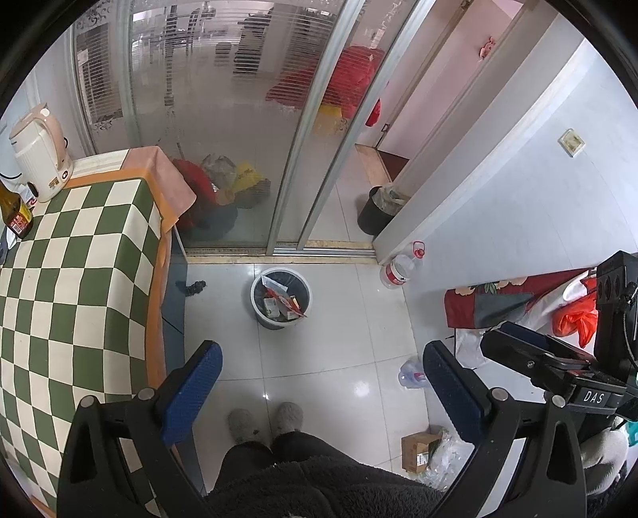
[request] What depth does the camera see the small white-rimmed trash bin @ (275, 321) at?
[reply] About 933 mm.
[request] What's the spatial distance between the dark scrap @ (195, 287) and the black bin @ (375, 211)?
[reply] I'd say 1086 mm.
[request] Find the distance between the point at (343, 364) and the camera.
[reply] That's 1151 mm.
[request] Please compare the black bin @ (375, 211) and the small cardboard box @ (421, 452) and say which is nearer to the camera.
[reply] The small cardboard box is closer to the camera.
[request] Guess how far the dark scrap @ (195, 287) is from the lens.
[reply] Depth: 1069 mm.
[request] The point at (468, 234) and the point at (433, 248): how much farther off is the second one?
[reply] Just about 236 mm.
[request] How far into the scene is the point at (369, 394), counting from the camera?
[reply] The camera is 1115 mm from the point at (369, 394).
